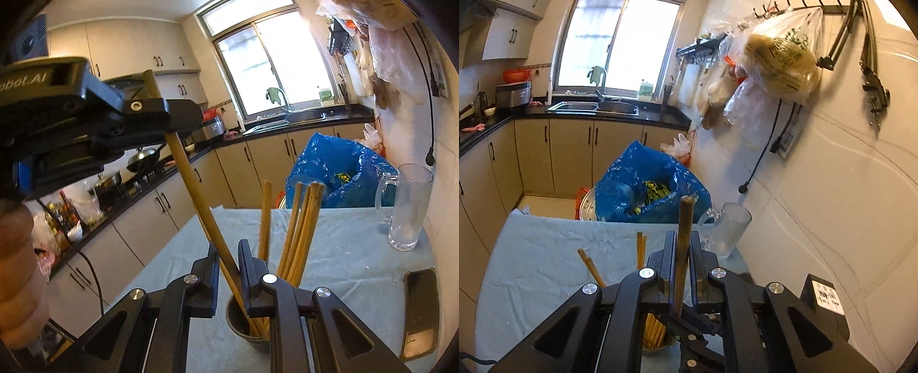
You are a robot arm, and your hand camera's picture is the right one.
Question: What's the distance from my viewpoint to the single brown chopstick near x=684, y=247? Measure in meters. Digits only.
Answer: 0.103

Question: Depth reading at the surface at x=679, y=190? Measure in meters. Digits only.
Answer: 0.646

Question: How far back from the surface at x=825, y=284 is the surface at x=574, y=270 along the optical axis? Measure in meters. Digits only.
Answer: 0.222

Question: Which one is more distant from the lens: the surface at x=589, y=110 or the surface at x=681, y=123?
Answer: surface at x=681, y=123

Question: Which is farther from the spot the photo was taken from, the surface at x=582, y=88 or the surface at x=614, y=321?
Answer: surface at x=582, y=88

